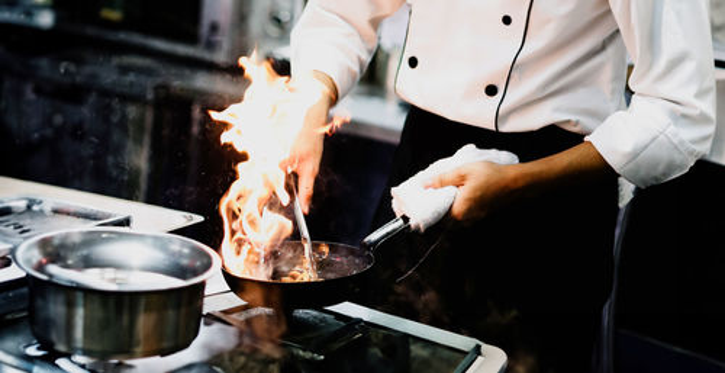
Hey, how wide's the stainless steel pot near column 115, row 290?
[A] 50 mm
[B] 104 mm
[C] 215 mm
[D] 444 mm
C

